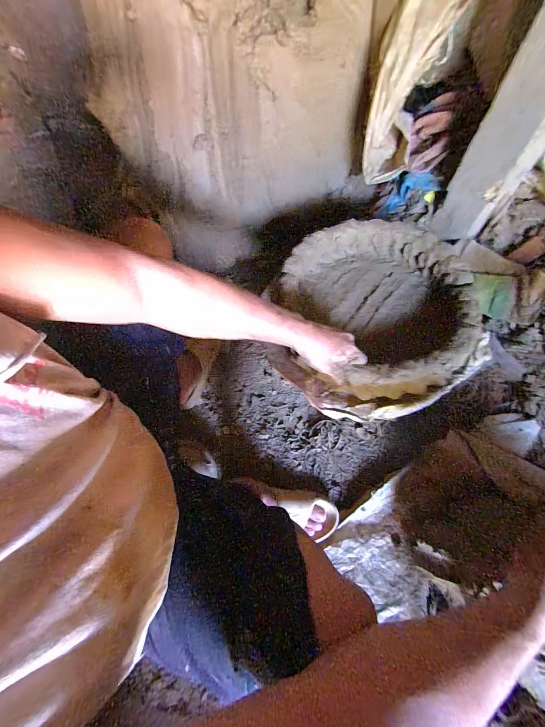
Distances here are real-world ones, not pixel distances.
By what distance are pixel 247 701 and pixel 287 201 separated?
0.88m

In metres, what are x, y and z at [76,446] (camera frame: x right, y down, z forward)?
(-0.166, 0.071, 0.255)

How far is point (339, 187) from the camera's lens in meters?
0.76

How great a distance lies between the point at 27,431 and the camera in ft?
0.69

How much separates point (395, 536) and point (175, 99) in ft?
3.27

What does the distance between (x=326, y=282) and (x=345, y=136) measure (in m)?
0.35

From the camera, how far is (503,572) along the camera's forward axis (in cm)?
46.1

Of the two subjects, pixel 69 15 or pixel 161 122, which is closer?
pixel 161 122

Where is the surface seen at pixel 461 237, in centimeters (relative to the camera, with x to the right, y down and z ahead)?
(42.9, -28.4, 66.5)

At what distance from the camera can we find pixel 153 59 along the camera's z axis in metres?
0.62

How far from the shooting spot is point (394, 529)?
565 millimetres

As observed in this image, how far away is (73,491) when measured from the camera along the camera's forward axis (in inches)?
8.74

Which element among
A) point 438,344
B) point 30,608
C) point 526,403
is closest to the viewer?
point 30,608

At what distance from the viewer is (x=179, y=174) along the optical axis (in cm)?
76.2

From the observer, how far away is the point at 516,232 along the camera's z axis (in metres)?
0.64

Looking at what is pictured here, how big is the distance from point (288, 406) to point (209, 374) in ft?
0.80

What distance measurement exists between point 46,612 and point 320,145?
33.58 inches

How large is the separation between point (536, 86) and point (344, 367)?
20.37 inches

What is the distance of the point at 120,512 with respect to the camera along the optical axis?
252 millimetres

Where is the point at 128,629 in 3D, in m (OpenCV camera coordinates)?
(-0.108, 0.201, 0.219)

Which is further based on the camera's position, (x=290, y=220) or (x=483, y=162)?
(x=290, y=220)

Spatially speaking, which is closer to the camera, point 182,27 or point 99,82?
point 182,27

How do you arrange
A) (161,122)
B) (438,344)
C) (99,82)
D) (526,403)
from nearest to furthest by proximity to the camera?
(438,344)
(526,403)
(161,122)
(99,82)
